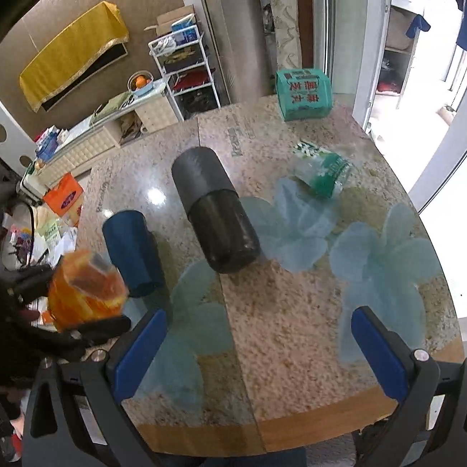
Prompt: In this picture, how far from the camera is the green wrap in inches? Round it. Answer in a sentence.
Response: That's 11in.

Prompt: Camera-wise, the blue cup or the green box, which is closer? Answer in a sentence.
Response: I'd say the blue cup.

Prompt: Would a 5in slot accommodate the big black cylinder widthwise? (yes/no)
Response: yes

